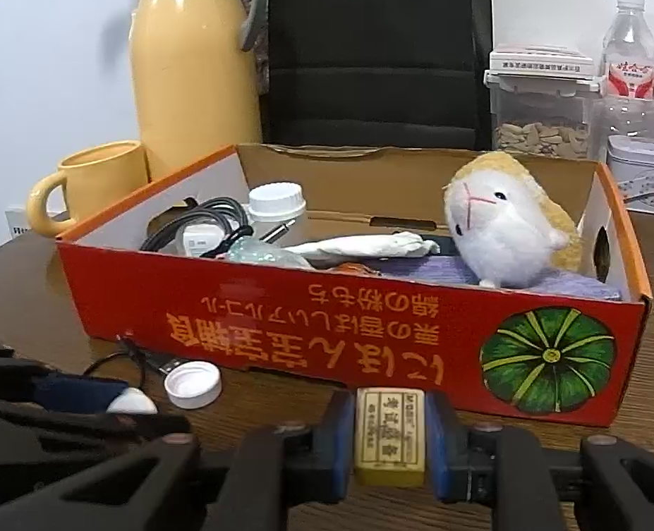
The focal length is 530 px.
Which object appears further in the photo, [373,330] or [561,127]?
[561,127]

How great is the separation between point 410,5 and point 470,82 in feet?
0.339

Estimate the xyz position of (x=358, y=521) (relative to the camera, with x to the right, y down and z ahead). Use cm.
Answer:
(1.0, 9.8, 18.5)

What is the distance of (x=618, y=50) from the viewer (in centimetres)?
47.0

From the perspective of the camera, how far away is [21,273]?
43.3 centimetres

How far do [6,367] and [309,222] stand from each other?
31.0cm

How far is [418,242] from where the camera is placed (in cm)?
28.0

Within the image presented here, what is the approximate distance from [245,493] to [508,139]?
1.610ft

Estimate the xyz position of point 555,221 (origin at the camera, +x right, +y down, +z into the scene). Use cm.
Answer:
(13.7, -2.7, 29.4)

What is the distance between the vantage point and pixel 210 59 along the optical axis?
48.4cm

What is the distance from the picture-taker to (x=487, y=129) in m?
0.522

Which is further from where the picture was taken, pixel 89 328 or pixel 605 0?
pixel 605 0

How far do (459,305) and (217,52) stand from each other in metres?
0.395

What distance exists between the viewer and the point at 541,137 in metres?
0.472

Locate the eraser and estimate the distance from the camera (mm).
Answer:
(391,434), 109 mm

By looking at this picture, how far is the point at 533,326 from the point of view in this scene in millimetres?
198

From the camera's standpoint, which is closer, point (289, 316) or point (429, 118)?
point (289, 316)

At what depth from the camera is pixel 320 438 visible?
0.097 m
